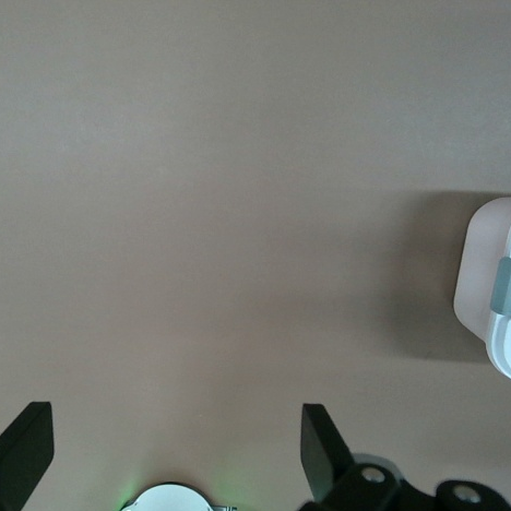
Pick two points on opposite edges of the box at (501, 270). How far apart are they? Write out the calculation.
Actual size ≈ 22.5 cm
Endpoints: (501, 198), (501, 371)
Size in pixels = 371 - 198 = 173 px
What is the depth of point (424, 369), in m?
0.66
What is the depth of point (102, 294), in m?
0.66
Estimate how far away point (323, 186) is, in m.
0.61
